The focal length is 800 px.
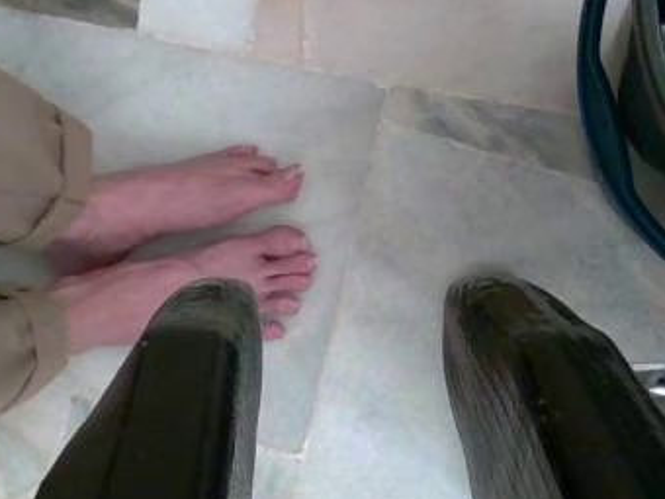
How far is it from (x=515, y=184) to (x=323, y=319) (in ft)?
0.63

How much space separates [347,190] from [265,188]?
0.07m

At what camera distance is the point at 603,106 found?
463 mm

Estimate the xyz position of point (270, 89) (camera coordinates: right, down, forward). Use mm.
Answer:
(-54, -139, 686)

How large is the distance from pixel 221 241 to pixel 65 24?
0.26 metres

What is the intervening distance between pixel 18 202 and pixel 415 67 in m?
0.34

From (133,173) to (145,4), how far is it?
17.8cm

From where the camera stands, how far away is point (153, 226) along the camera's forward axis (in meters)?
0.63

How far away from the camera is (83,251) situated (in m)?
0.62

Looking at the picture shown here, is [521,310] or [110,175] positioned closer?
[521,310]

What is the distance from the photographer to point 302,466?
2.126 feet

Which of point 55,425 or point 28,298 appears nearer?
point 28,298

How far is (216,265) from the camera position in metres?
0.64

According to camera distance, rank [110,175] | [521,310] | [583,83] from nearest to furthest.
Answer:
[521,310] → [583,83] → [110,175]

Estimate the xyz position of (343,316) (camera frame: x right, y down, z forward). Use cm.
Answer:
(0.8, 5.5, 65.9)

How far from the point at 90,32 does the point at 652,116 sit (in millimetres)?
510

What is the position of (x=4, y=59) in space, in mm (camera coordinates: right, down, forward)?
(-306, -178, 727)

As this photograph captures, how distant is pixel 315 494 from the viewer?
64.4 cm

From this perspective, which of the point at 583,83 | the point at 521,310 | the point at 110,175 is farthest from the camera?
the point at 110,175

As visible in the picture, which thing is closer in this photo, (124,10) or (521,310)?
(521,310)

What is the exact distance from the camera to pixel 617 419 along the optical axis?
0.221 feet

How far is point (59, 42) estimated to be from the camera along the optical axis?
71.6cm

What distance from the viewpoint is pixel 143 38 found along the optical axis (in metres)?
0.70
